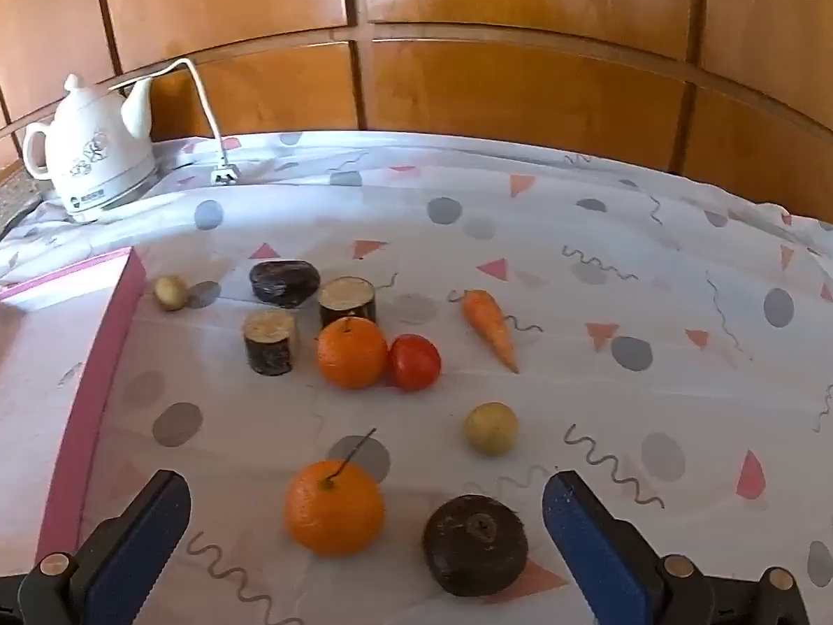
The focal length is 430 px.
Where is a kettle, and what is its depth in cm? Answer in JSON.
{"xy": [96, 149], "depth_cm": 41.4}
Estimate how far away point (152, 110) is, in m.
0.517
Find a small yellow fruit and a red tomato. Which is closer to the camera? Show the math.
Small yellow fruit: at (493, 424), depth ≈ 19.4 cm
Red tomato: at (415, 360), depth ≈ 22.3 cm
Depths: 19.4 < 22.3
Closer: small yellow fruit
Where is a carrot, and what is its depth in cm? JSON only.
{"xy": [481, 310], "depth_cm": 25.9}
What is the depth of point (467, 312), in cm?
26.7
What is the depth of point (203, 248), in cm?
35.6
